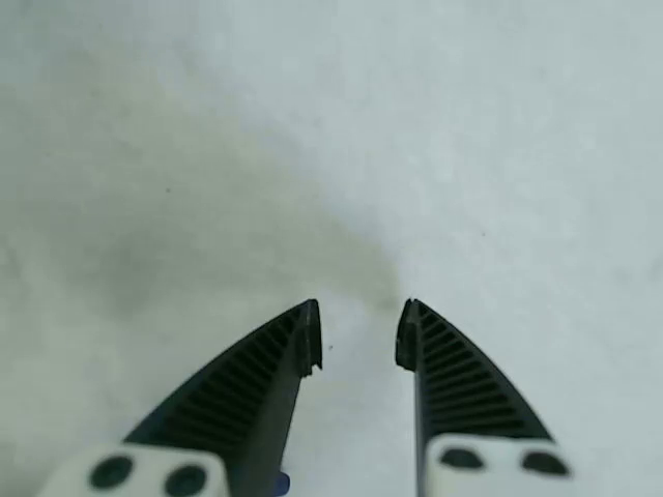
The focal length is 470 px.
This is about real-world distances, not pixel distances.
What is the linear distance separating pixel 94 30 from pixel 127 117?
0.78 inches

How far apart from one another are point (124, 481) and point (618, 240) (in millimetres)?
121

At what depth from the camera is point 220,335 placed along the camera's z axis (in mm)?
137

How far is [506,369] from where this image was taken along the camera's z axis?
0.14 meters

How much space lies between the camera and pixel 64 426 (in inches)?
6.03

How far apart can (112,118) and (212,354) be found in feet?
0.23

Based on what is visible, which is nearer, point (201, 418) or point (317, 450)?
point (201, 418)

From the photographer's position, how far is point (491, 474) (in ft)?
0.23

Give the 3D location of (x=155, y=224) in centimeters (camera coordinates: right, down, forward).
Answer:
(-4.9, -0.7, 12.4)

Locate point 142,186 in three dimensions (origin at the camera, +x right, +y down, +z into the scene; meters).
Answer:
(-0.051, -0.016, 0.120)

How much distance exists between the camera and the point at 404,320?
118 mm

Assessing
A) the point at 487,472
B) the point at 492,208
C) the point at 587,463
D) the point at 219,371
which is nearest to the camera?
the point at 487,472

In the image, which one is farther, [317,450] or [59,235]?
[317,450]

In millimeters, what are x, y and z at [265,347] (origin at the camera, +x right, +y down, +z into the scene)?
(-18, 23, 108)

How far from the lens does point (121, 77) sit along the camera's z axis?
11.0cm

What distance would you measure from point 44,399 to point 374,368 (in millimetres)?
106

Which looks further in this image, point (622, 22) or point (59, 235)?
point (59, 235)

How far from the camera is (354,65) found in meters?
0.11

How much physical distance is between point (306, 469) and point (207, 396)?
0.08m

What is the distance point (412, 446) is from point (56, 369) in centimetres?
11.4

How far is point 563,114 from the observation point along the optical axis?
0.11 meters

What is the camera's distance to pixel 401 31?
4.10 inches

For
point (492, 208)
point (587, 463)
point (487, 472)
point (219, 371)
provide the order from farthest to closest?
point (587, 463)
point (492, 208)
point (219, 371)
point (487, 472)
